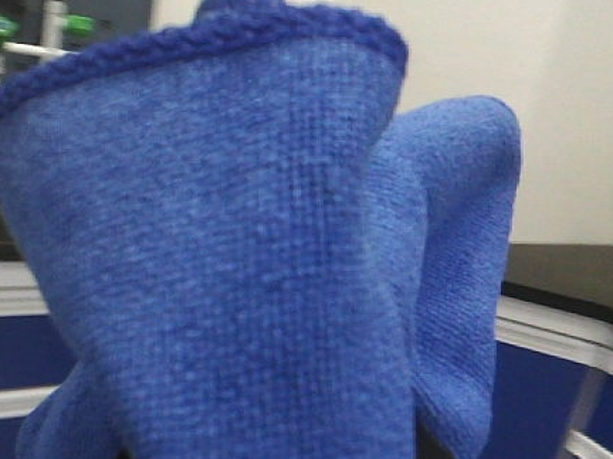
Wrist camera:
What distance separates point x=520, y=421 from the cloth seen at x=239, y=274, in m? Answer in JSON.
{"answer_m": 1.196}
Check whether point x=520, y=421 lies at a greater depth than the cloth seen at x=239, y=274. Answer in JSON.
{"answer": true}
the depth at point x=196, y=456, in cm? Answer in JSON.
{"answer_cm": 7.6}
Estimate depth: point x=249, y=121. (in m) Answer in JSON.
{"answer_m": 0.086}
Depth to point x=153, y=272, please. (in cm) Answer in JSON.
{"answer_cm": 8.1}
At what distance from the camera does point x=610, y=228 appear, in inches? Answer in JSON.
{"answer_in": 59.7}
